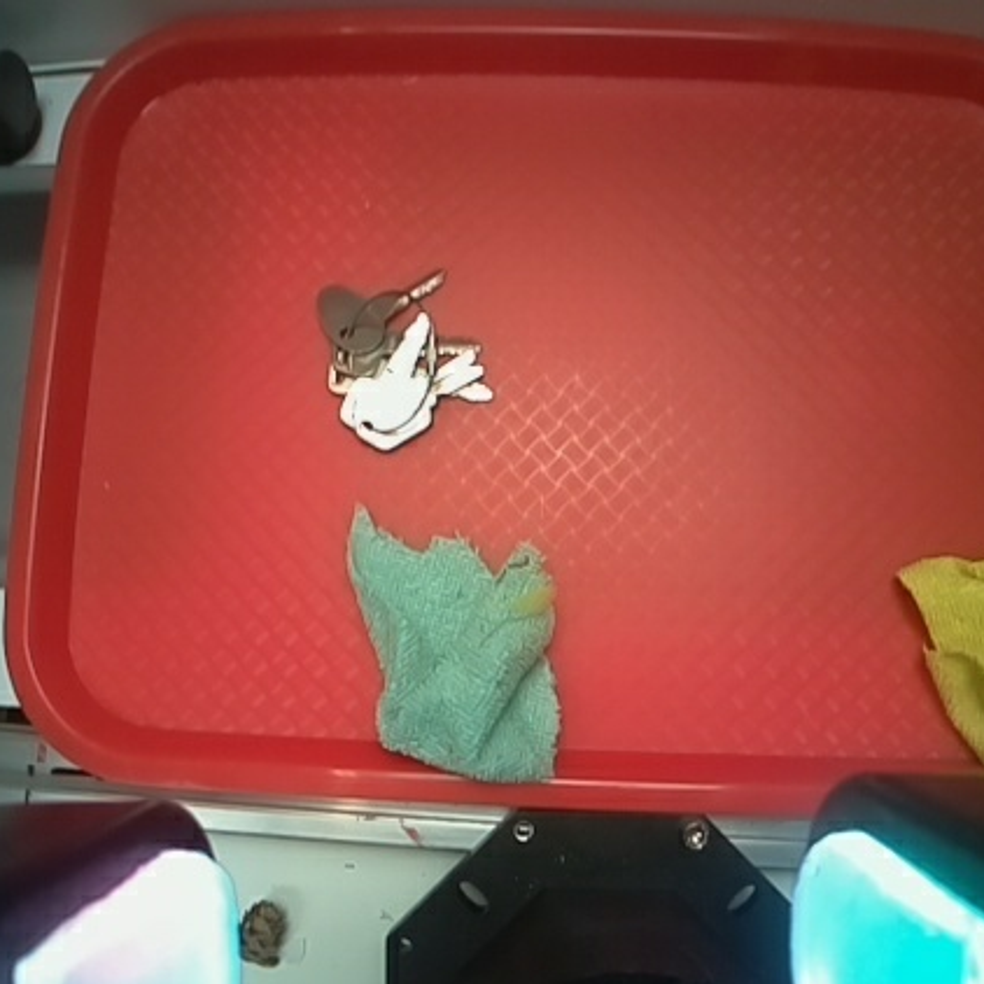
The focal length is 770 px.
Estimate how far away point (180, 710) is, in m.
0.280
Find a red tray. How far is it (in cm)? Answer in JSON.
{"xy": [784, 278], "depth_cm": 28.8}
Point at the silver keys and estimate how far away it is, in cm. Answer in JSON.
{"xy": [395, 371], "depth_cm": 28.6}
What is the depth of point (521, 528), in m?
0.281
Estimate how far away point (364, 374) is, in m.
0.286
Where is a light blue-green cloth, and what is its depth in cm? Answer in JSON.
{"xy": [460, 649], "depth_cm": 26.2}
